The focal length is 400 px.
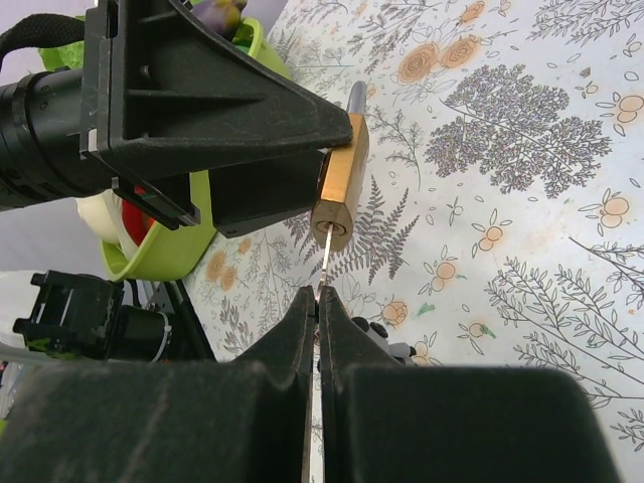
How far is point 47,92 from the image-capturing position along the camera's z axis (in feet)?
0.560

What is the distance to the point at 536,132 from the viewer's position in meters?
0.240

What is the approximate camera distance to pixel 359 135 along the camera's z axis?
148mm

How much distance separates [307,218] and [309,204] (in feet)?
0.581

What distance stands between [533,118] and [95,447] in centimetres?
27.8

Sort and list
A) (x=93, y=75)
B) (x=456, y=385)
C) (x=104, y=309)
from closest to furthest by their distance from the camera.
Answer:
(x=456, y=385)
(x=93, y=75)
(x=104, y=309)

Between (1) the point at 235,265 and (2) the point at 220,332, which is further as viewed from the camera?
(1) the point at 235,265

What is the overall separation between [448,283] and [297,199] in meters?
0.113

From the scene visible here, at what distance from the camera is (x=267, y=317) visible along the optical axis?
36.0 cm

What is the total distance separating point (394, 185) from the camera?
30.7cm

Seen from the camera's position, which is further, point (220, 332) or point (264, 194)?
point (220, 332)

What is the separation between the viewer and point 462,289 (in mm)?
237

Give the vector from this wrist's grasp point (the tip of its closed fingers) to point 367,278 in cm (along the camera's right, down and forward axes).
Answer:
(3.5, 0.5, 14.4)

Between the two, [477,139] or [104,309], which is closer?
[477,139]

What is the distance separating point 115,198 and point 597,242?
0.448 metres

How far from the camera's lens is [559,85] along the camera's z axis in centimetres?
24.0

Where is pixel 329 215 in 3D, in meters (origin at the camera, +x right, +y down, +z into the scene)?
(0.003, -0.011, 0.147)

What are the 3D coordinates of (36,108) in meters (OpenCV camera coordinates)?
(-0.123, -0.060, 0.169)

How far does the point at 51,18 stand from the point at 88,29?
19 millimetres

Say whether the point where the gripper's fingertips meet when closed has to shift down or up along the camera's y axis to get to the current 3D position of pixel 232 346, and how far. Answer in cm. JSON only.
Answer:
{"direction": "down", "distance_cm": 7.8}

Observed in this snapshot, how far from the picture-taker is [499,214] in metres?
0.237

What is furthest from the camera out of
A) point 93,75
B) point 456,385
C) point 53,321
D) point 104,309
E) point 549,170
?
point 104,309

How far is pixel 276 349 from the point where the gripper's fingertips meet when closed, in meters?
0.063

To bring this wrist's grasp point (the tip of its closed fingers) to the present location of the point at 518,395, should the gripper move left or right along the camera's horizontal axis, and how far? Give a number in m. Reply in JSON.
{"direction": "right", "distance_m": 0.018}

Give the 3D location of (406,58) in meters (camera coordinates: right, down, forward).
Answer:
(0.076, -0.169, 0.356)

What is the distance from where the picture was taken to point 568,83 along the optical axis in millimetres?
237

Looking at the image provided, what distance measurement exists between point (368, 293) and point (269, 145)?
17.1 centimetres
